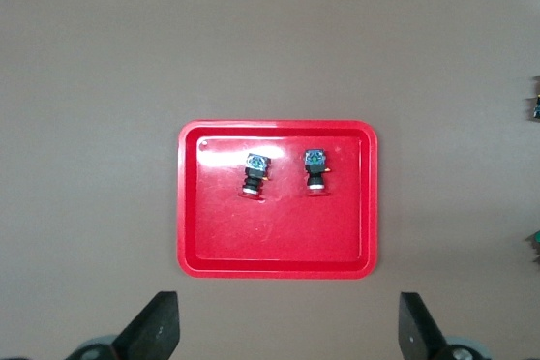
| the red tray width, estimated (centimeters) | 33.4 |
| sensor-to-red tray distance (centimeters) | 65.4 |
